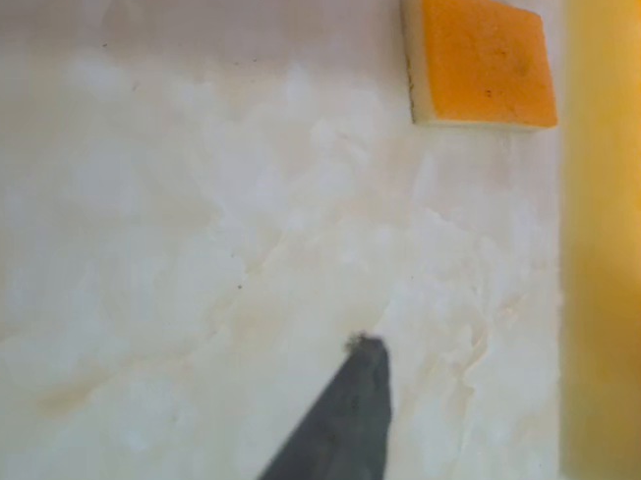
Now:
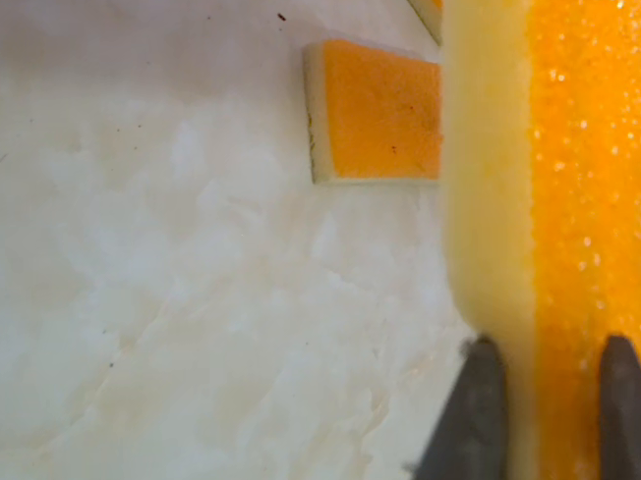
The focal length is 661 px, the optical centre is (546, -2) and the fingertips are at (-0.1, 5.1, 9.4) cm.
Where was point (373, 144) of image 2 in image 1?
[468, 88]
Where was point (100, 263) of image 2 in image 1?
[226, 191]
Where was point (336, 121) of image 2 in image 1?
[434, 63]
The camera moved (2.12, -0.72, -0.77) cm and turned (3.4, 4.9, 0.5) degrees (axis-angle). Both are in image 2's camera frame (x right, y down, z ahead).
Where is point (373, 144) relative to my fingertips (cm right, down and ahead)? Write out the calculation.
Same point in image 1: (468, 88)
Lens distortion: small
Without the rotation = (468, 88) rotated by (-3.4, -4.9, -0.5) degrees = (410, 131)
Disparity in x = 410 - 373 = 37 px
Pixels from centre = 410 - 546 = -136 px
Depth = (focal length * move right - pixels from centre * move ahead) / disparity = (661 * 2.12 - (-136) * (-0.77)) / 37 = (1401.32 - 104.72) / 37 = 1296.6 / 37 = 35.0 cm
Right of the camera ~ -9.2 cm
Down from the camera ~ 7.3 cm
Offset = (right, down, depth) - fingertips = (-9.2, 7.3, 35.0) - (-0.1, 5.1, 9.4) = (-9.1, 2.2, 25.6) cm
Between the fingers? no
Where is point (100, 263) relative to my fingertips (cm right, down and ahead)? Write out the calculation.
Same point in image 1: (226, 191)
Lens distortion: small
Without the rotation = (226, 191) rotated by (-3.4, -4.9, -0.5) degrees = (148, 248)
Disparity in x = 148 - 100 = 48 px
Pixels from centre = 148 - 546 = -398 px
Depth = (focal length * move right - pixels from centre * move ahead) / disparity = (661 * 2.12 - (-398) * (-0.77)) / 48 = (1401.32 - 306.46) / 48 = 1094.86 / 48 = 22.8 cm
Right of the camera ~ -15.4 cm
Down from the camera ~ 8.5 cm
Offset = (right, down, depth) - fingertips = (-15.4, 8.5, 22.8) - (-0.1, 5.1, 9.4) = (-15.3, 3.4, 13.4) cm
Between the fingers? no
